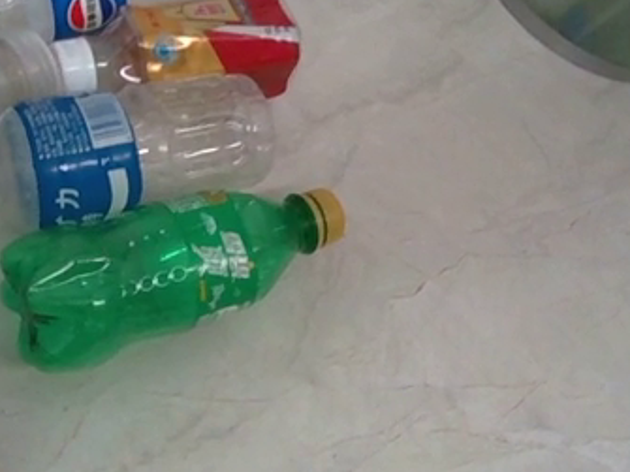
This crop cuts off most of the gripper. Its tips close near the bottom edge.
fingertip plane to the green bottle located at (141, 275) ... 7 inches
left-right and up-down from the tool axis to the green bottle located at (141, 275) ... Left 3 inches, down 4 inches
